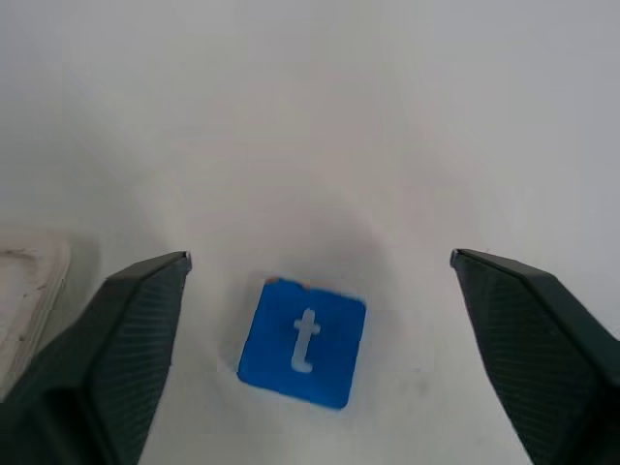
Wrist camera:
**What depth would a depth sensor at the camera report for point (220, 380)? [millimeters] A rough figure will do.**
108 mm.

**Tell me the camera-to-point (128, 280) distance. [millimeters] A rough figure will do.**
74 mm.

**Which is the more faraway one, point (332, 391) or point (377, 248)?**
Point (377, 248).

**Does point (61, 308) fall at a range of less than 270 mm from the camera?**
Yes.

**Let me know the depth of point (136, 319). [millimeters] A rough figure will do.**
68 mm.

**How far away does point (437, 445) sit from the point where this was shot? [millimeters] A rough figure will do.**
102 mm.

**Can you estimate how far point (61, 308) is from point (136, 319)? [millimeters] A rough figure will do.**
60 mm.

